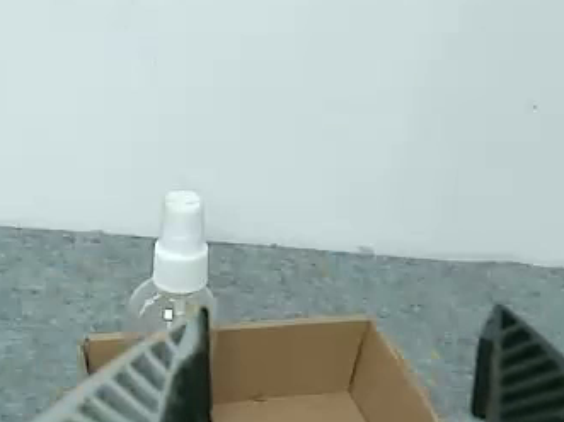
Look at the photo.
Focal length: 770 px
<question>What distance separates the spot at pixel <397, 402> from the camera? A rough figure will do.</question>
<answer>42 cm.</answer>
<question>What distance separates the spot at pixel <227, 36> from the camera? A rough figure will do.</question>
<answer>58 cm.</answer>
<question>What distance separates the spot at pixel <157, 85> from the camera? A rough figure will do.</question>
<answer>59 cm.</answer>
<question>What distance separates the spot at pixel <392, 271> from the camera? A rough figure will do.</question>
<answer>61 cm.</answer>
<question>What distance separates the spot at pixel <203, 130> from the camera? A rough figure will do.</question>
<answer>62 cm.</answer>
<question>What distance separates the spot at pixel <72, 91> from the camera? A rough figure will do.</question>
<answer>59 cm.</answer>
